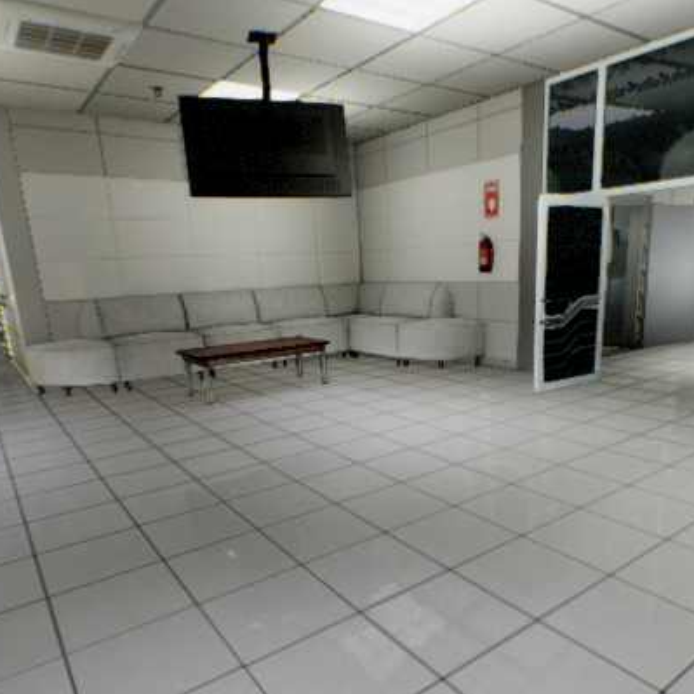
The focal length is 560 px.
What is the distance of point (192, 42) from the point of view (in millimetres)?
5289

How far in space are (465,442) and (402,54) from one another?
12.3 ft

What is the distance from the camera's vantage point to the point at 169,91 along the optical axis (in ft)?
21.7

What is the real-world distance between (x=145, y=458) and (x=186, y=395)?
231 centimetres

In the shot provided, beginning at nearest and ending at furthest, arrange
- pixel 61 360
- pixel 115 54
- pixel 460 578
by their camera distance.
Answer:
pixel 460 578 < pixel 115 54 < pixel 61 360

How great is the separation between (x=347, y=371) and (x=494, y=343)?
204 centimetres

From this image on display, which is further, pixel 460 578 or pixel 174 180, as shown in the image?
pixel 174 180

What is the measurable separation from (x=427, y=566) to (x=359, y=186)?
8.03 meters

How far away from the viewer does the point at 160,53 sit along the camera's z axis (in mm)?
5517

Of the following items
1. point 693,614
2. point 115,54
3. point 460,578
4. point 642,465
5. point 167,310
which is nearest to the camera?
point 693,614

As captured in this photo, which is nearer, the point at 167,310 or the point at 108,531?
the point at 108,531

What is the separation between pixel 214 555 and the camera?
8.99ft

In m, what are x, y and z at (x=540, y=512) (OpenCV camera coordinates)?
(1.09, 0.93, 2.95)

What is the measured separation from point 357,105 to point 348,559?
20.1 ft

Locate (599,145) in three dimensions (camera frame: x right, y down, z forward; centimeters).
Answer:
(266, -208, 594)

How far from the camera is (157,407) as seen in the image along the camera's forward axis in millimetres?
6125

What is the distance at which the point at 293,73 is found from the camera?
20.0 feet

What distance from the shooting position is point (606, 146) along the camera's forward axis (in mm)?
5899

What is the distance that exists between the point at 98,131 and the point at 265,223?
2.37m

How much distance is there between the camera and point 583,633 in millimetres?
1903

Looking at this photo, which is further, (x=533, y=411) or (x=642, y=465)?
(x=533, y=411)

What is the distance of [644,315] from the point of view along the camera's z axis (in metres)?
7.97

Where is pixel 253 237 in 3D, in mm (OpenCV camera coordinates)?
(-1363, -1574, 8757)
